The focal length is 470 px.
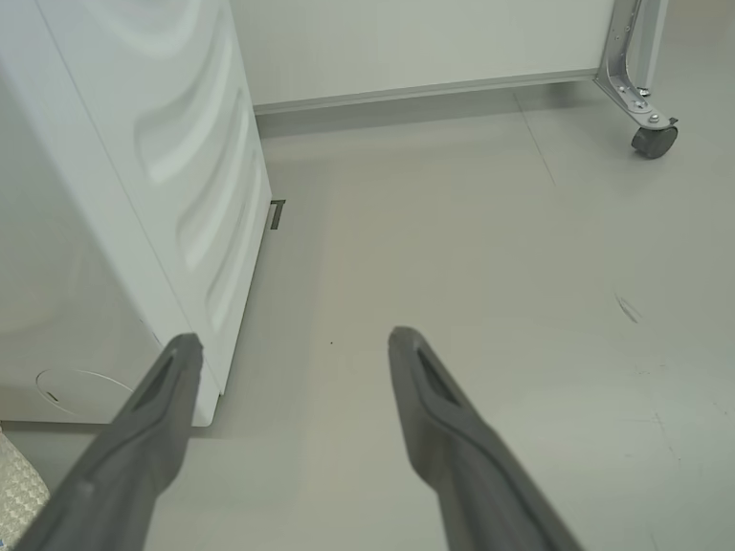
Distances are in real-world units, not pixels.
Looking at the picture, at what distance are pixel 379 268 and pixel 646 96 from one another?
1.774ft

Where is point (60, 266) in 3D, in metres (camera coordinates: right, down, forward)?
(-0.211, -0.007, 0.301)

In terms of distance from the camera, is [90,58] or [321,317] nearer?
[90,58]

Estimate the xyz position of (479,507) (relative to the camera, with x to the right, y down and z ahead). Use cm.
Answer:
(1.6, 3.4, 7.1)

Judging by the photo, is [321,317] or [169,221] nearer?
[169,221]

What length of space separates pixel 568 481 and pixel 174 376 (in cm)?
45.2

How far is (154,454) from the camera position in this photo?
0.241 feet

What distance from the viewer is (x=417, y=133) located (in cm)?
88.3

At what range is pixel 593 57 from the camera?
85.4cm

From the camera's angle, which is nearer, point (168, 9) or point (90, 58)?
point (90, 58)

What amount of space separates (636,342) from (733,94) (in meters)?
0.61

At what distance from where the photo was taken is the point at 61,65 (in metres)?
0.25

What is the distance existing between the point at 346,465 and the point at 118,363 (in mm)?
238

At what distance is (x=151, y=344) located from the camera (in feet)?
1.20

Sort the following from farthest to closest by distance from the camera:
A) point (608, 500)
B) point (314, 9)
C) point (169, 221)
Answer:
point (314, 9) > point (608, 500) > point (169, 221)

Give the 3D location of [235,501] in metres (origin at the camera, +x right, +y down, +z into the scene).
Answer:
(-0.126, 0.219, 0.442)

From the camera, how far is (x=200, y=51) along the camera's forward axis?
45.8 cm

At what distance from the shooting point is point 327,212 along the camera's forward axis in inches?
29.42

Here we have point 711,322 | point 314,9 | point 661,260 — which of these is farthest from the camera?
point 314,9

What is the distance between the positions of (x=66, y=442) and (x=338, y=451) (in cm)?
31.0

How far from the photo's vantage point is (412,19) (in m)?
0.77

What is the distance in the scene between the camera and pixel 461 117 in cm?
90.8
